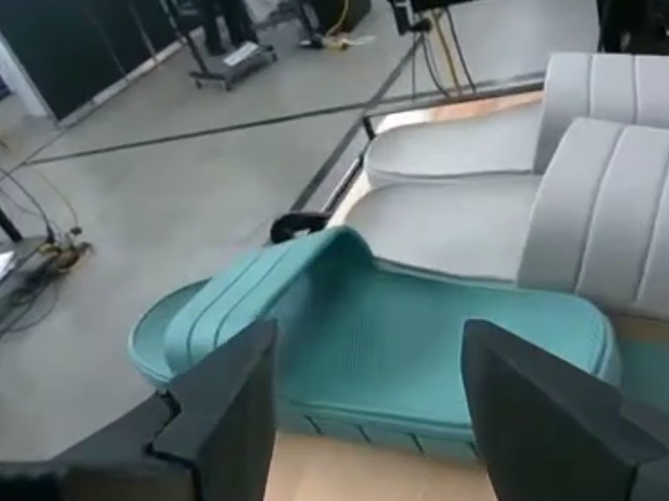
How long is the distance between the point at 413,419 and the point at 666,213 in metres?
0.135

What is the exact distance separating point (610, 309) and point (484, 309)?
5.3 centimetres

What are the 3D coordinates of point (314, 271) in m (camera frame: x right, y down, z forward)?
(-0.012, 0.012, 0.334)

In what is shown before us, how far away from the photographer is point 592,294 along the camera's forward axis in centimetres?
25.7

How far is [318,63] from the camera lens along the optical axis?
162.60 inches

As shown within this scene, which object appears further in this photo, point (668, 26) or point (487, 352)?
point (668, 26)

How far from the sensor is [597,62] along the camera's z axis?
1.149 feet

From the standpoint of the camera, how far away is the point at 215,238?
2701 millimetres

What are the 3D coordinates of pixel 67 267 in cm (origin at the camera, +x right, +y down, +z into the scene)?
(-139.6, 8.9, 300.7)

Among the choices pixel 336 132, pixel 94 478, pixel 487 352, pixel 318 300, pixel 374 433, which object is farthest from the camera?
pixel 336 132

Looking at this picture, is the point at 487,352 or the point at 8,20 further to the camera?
the point at 8,20

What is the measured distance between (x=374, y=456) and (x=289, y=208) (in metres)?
2.436

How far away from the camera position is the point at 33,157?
476.8 cm

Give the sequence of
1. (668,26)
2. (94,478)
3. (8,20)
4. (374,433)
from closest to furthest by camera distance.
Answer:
1. (94,478)
2. (374,433)
3. (668,26)
4. (8,20)

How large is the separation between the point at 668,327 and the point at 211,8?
4.759m

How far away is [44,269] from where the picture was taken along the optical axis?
116.71 inches

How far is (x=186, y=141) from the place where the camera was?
384.9 centimetres

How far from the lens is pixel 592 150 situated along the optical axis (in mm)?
276

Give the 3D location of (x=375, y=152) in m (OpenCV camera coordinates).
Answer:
(0.029, -0.071, 0.420)

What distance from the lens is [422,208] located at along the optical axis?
1.143 feet

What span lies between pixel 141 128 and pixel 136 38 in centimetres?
143.8

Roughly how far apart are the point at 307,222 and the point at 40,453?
175.0 cm

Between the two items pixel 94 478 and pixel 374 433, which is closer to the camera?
pixel 94 478
